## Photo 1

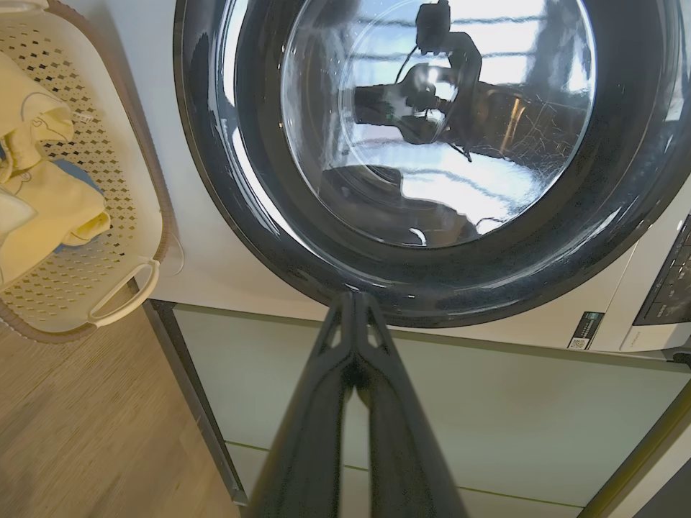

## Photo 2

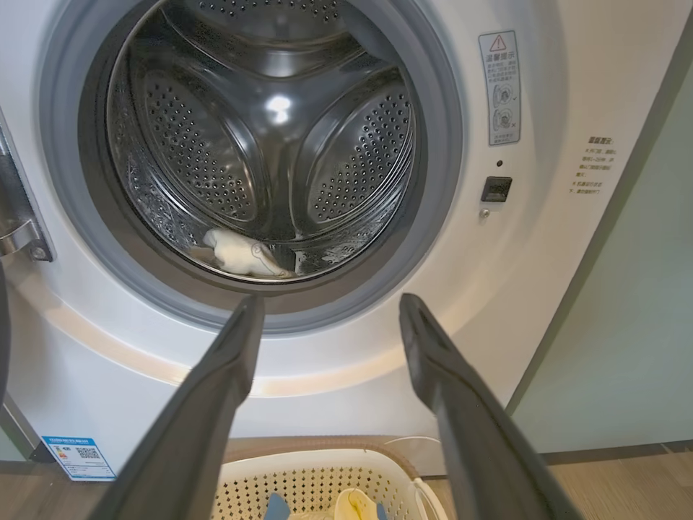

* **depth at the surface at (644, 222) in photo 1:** 32 centimetres
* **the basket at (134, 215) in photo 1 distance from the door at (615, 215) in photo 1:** 56 centimetres
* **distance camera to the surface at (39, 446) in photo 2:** 45 centimetres
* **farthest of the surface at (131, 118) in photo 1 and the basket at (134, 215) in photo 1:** The basket at (134, 215) in photo 1
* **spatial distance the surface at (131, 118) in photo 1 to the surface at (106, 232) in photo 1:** 16 centimetres
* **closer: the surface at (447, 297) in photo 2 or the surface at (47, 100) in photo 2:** The surface at (47, 100) in photo 2
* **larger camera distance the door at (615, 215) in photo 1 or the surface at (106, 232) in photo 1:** The surface at (106, 232) in photo 1
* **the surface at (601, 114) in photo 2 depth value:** 25 centimetres
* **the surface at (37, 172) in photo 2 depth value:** 25 centimetres
